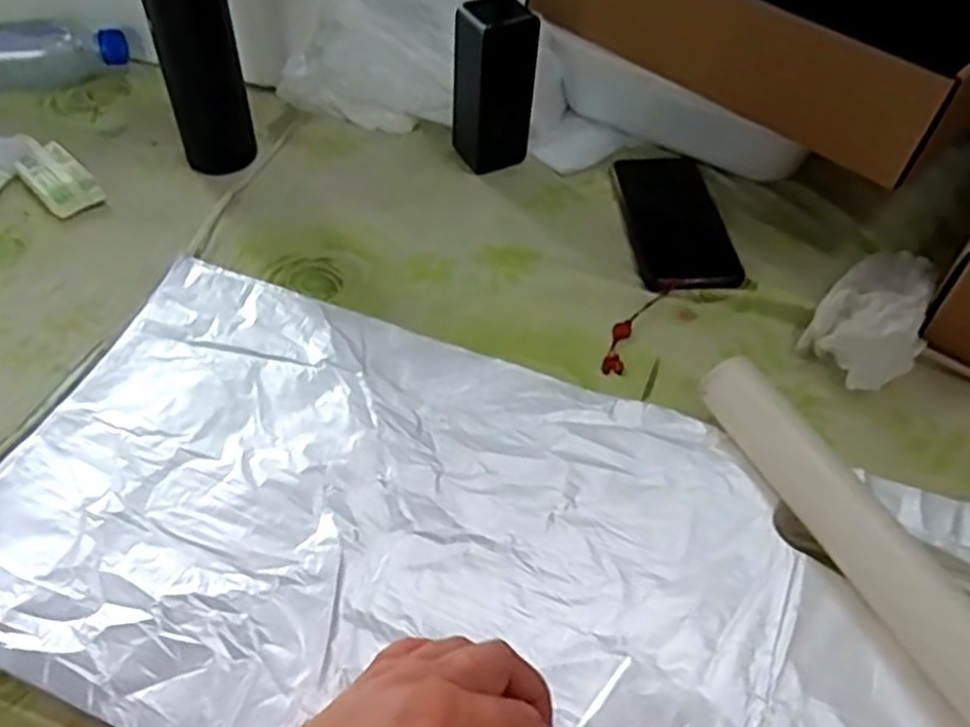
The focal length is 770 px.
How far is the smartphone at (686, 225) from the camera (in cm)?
64.0
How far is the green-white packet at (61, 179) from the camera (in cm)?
67.5
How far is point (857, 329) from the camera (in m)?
0.54
